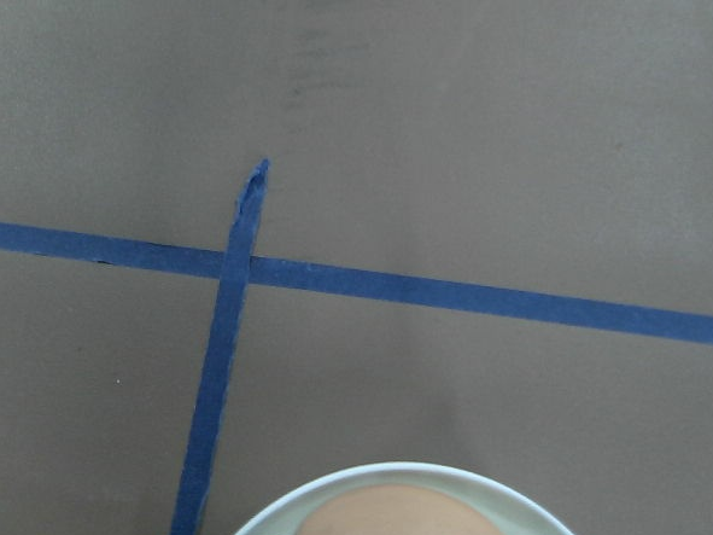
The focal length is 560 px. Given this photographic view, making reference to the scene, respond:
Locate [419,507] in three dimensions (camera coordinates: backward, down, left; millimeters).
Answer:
(-155, 66, -17)

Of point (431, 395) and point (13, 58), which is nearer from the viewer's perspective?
point (431, 395)

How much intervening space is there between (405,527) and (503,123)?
0.147 meters

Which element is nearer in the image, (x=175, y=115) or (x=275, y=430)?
(x=275, y=430)

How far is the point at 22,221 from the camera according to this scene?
0.682 feet

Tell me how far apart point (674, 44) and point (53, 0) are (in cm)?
25.1

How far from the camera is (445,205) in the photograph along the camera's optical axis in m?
0.208

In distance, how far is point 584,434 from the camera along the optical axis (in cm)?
19.0

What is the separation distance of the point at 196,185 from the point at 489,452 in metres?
0.142

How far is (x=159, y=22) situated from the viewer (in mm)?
225

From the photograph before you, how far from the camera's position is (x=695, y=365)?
7.66 inches

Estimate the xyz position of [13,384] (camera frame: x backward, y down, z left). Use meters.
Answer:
(-0.195, 0.040, 0.118)

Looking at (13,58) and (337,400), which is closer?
(337,400)

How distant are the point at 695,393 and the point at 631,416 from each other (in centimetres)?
2.4

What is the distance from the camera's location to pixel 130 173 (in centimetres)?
21.2

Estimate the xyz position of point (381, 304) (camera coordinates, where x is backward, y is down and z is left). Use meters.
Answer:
(-0.200, 0.013, -0.009)

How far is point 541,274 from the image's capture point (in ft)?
0.663

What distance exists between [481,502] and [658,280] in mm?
103

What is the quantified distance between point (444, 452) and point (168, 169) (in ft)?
0.469

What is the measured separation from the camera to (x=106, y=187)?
0.211 meters

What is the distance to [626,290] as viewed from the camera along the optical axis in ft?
0.658
